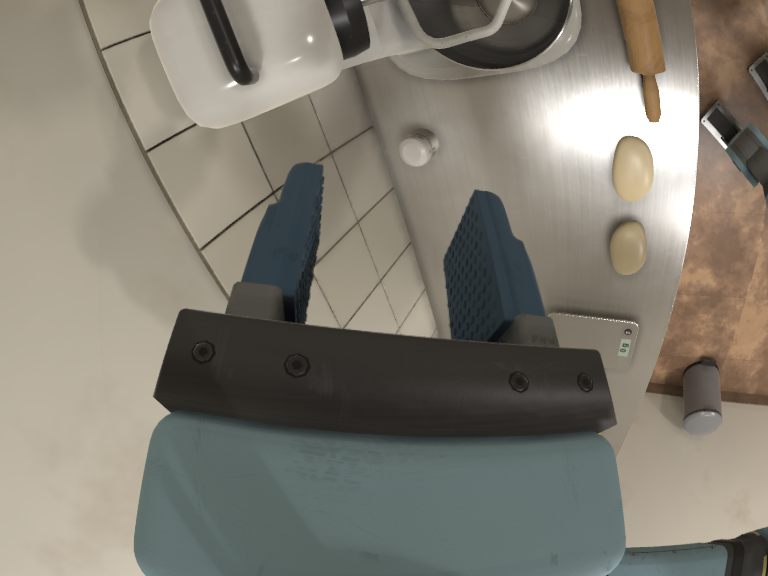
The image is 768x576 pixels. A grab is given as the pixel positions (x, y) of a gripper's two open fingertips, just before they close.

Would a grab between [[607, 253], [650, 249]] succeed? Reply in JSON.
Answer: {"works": true}

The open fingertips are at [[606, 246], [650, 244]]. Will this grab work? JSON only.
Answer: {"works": true}

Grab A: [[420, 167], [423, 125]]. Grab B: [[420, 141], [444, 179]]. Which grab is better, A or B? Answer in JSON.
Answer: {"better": "A", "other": "finger_hits_object"}

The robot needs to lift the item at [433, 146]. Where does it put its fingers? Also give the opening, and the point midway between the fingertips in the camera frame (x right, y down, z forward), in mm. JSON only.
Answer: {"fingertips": [[405, 130], [433, 162]], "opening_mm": 82, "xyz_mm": [68, -268, 654]}

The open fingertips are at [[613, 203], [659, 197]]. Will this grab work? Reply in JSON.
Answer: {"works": false, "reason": "slips"}

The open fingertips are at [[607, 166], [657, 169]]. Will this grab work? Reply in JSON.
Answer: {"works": true}

